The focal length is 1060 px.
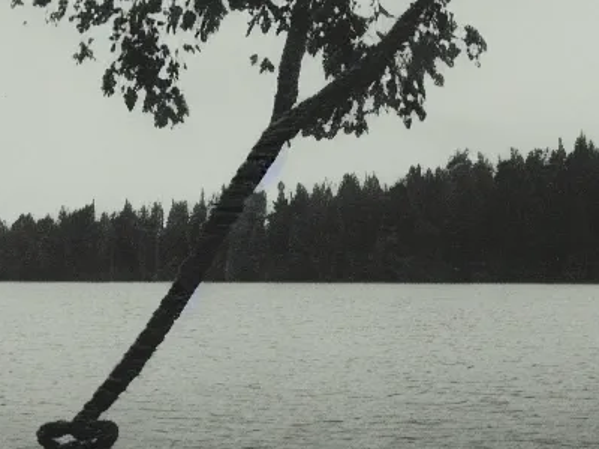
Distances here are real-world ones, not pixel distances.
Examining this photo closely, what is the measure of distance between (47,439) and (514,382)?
34.2m

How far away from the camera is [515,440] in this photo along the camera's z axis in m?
26.1

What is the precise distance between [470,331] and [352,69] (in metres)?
67.8

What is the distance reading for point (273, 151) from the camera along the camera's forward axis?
6.65 meters

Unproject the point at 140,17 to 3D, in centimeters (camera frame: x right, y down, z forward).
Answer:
(-129, -168, 864)

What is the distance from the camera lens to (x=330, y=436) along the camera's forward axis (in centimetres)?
2747

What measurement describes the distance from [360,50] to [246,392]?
1234 inches

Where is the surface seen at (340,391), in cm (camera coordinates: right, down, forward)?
(148, 596, 3811)

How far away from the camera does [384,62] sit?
672 centimetres

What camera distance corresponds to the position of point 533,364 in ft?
154

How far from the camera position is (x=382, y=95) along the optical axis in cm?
817

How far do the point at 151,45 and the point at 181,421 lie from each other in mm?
23233

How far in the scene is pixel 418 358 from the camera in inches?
2050

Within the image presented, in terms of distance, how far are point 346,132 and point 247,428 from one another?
2155 cm

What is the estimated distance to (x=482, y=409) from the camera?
1271 inches

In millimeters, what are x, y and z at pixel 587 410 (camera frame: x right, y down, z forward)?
(8564, 5530, 31461)

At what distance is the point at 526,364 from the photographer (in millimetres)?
47219

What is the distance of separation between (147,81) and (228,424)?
2261cm
